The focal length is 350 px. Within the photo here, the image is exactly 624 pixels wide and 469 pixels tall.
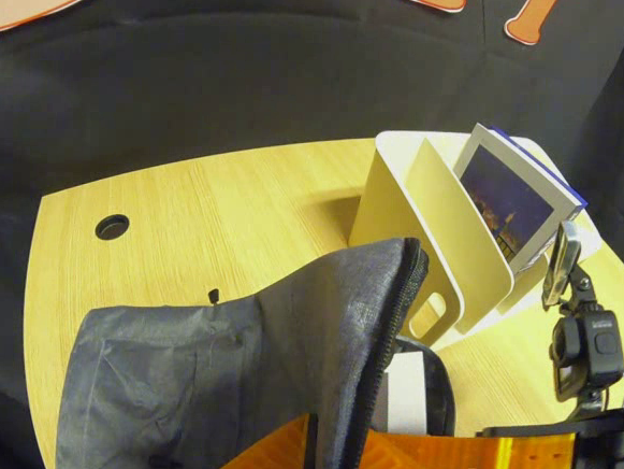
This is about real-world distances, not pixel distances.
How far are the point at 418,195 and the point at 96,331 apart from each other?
45.8 centimetres

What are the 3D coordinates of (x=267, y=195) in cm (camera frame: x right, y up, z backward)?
(-7.6, 7.8, -58.6)

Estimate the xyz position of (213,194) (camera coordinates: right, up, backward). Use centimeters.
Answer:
(-16.9, 8.2, -57.2)

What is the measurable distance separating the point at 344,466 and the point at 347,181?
0.600 meters

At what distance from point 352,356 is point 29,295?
51.7 centimetres

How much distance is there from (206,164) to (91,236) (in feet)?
0.861

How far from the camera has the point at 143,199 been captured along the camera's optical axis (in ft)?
1.784

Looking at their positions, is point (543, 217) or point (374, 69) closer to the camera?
point (543, 217)

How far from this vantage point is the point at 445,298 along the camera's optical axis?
0.324 meters

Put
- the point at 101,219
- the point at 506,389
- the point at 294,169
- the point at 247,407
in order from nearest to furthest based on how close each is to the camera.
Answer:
1. the point at 247,407
2. the point at 506,389
3. the point at 101,219
4. the point at 294,169

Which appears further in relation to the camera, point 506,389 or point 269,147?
point 269,147

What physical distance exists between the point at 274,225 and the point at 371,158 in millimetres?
309

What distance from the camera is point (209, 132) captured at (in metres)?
0.581

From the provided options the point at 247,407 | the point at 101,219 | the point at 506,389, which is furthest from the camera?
the point at 101,219

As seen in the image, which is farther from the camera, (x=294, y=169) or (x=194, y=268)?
(x=294, y=169)

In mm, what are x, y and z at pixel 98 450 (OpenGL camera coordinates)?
(-208, -219, -215)

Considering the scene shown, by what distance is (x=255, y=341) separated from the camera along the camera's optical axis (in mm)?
336

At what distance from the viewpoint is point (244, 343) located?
338 mm

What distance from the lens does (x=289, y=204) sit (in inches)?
22.62

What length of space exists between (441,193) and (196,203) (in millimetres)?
381

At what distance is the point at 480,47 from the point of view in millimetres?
584

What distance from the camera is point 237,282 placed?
448 mm

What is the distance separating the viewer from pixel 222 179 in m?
0.603
